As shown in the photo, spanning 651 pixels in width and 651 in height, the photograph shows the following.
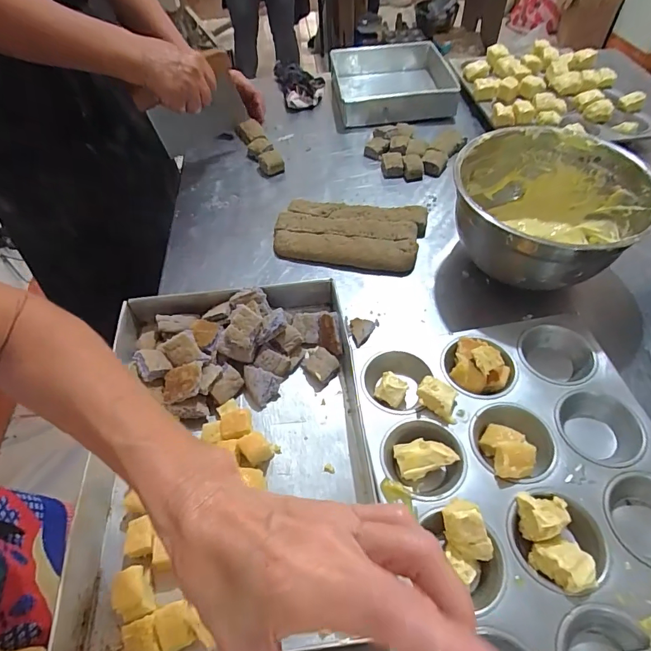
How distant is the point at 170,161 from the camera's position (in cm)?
71.5

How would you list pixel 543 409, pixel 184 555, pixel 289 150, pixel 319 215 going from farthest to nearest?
pixel 289 150
pixel 319 215
pixel 543 409
pixel 184 555

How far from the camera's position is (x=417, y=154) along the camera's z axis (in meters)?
0.655

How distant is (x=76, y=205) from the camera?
0.703 metres

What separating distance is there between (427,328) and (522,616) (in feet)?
0.912

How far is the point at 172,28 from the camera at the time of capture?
2.389 ft

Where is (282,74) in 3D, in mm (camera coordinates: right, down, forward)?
(-89, -519, 874)

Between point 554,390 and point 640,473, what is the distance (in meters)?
0.093

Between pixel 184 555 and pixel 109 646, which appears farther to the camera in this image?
pixel 109 646

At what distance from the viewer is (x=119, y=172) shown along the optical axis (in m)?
0.697

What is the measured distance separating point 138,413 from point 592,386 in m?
0.394

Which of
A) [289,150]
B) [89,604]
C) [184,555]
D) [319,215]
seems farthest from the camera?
[289,150]

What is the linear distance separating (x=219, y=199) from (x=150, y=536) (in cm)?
47.8

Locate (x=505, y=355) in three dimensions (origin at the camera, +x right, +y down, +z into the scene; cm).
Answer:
(18.5, 3.1, 43.6)

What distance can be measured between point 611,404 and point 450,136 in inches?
18.32

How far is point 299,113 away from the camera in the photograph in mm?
800

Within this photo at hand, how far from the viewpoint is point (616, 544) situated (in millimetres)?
323

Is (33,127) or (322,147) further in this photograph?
(322,147)

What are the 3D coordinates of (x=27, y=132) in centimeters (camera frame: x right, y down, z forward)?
(-42.9, -27.8, 60.9)

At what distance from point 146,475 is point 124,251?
66.3 centimetres

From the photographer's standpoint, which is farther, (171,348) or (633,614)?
(171,348)

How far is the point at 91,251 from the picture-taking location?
0.755 m

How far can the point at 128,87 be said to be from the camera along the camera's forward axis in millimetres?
586
